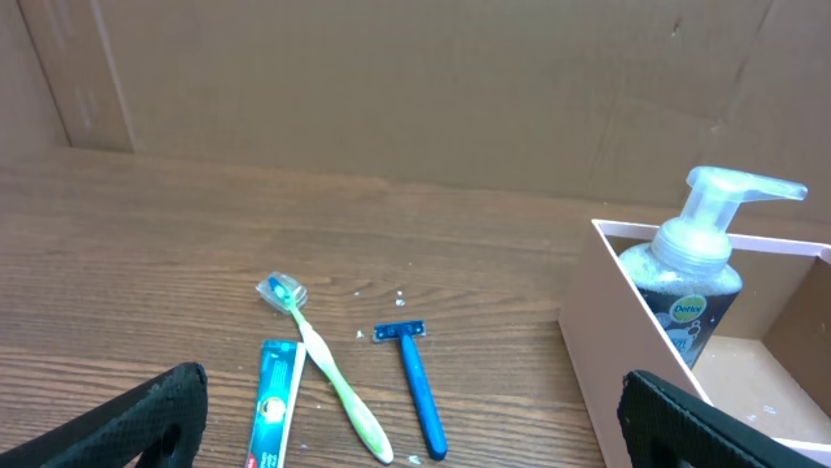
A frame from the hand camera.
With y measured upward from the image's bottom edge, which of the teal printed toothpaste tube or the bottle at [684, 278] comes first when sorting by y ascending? the teal printed toothpaste tube
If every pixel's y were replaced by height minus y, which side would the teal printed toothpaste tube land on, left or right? left
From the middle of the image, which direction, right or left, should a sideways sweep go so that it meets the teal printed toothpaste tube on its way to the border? left
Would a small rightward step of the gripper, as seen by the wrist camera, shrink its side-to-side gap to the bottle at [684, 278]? yes
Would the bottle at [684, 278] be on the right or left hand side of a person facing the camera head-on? left
